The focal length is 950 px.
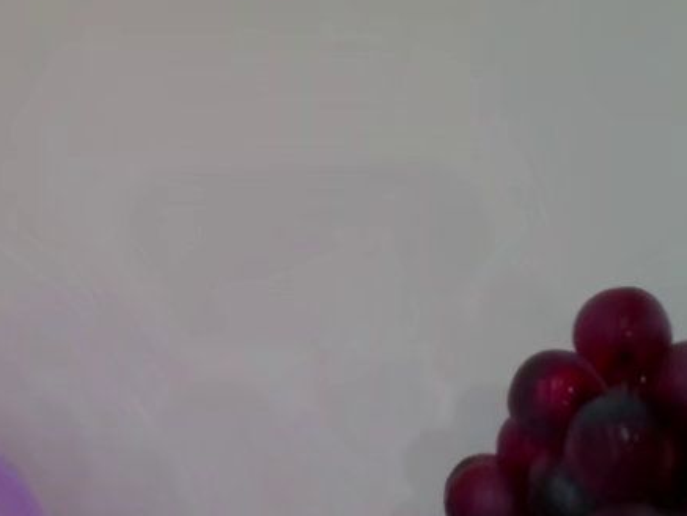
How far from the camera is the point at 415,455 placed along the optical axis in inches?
9.12

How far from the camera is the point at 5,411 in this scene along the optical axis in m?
0.257

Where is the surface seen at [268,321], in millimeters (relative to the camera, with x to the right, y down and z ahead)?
(-21, 18, 263)

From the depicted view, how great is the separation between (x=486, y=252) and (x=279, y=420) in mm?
76

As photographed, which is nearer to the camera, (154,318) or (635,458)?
(635,458)

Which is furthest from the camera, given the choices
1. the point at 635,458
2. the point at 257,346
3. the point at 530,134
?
the point at 530,134

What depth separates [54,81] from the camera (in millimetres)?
343

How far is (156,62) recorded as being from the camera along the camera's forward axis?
0.342 metres

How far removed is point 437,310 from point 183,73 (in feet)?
0.450

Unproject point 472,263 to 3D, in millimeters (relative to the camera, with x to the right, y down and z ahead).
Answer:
(36, 2, 266)

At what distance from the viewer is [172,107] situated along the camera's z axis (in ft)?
1.071

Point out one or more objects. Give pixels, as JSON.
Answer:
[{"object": "grape", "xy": [668, 491]}]

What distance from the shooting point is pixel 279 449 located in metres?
0.238

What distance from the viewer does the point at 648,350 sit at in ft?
0.602

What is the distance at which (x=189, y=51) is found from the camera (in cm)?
34.3

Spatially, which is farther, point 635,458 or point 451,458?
point 451,458

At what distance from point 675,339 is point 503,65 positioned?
117 mm

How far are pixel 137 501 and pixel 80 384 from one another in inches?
1.60
